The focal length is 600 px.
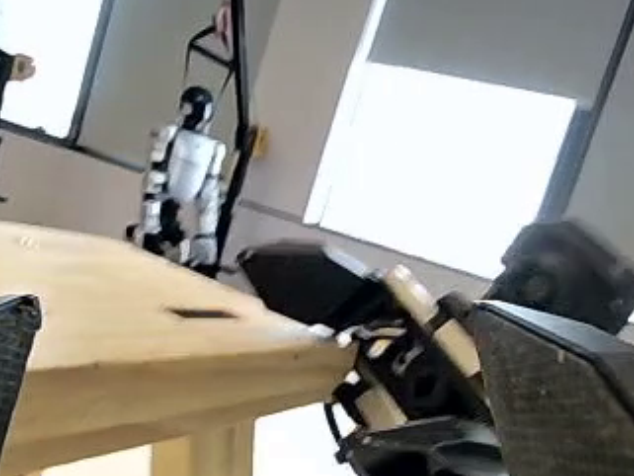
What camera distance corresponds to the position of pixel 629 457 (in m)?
0.07

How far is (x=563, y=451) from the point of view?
75 mm

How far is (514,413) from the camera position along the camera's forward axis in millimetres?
87

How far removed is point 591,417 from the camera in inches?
2.78

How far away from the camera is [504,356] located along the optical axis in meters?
0.09

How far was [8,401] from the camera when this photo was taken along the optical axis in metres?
0.09
